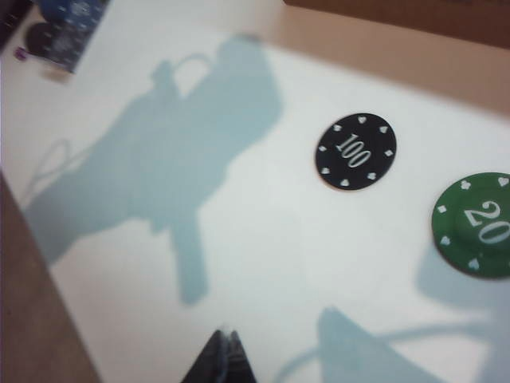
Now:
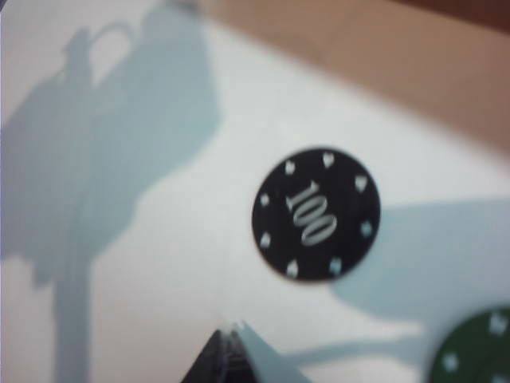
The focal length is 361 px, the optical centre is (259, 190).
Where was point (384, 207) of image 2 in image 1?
[399, 141]
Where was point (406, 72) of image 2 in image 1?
[403, 65]
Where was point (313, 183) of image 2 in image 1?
[353, 134]
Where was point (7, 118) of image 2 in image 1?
[106, 129]
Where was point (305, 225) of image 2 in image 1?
[350, 158]
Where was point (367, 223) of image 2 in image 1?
[389, 150]
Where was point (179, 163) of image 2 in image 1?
[258, 138]
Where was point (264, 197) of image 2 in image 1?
[322, 147]
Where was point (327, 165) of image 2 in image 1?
[361, 123]
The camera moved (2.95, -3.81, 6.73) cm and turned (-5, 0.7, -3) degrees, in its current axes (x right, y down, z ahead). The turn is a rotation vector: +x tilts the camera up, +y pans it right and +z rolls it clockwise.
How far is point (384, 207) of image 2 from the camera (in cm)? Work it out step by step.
Match in image 1: (399, 141)
Lens distortion: small
Without the rotation = (399, 141) rotated by (5, -0.7, 3) degrees = (399, 116)
Disparity in y = 116 - 207 = -91 px
Pixels from centre = 116 - 190 = -74 px
Depth = (focal length * move down - pixels from centre * move ahead) / disparity = (361 * (-3.81) - (-74) * 6.73) / (-91) = (-1375.41 - (-498.02)) / (-91) = -877.39 / (-91) = 9.6 cm
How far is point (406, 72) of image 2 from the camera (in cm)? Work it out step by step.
Match in image 1: (403, 65)
Lens distortion: small
Without the rotation = (403, 65) rotated by (5, -0.7, 3) degrees = (410, 37)
Disparity in y = 37 - 72 = -35 px
Pixels from centre = 37 - 190 = -153 px
Depth = (focal length * move down - pixels from centre * move ahead) / disparity = (361 * (-3.81) - (-153) * 6.73) / (-35) = (-1375.41 - (-1029.69)) / (-35) = -345.72 / (-35) = 9.9 cm
